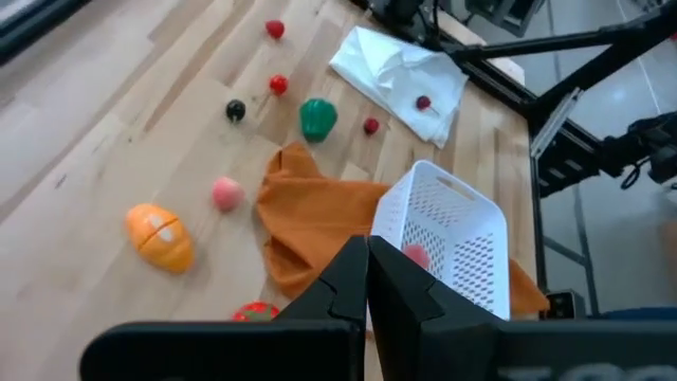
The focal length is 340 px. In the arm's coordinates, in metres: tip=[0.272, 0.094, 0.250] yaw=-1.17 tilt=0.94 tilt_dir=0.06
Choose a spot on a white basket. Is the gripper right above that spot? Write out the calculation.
White basket: at (436, 215)
Going straight down, the gripper lands at: (232, 340)
Offset right in the picture ≈ 0.243 m
Offset up in the picture ≈ 0.169 m
Picture right, in the arm's axes = (cos(yaw), sin(yaw)) = (cos(-1.17), sin(-1.17)) = (0.390, -0.921)
Picture up, in the arm's axes = (-sin(yaw), cos(yaw)) = (0.921, 0.390)
Move = offset right × picture right + offset up × picture up = 0.243 × (0.390, -0.921) + 0.169 × (0.921, 0.390) = (0.250, -0.158) m
Target = tip + move = (0.272, 0.094) + (0.250, -0.158) = (0.522, -0.064) m
Length of the move = √(0.250² + (-0.158)²) = 0.296 m
Lined up (within 0.02 m)? 0.296 ≥ 0.02, so no
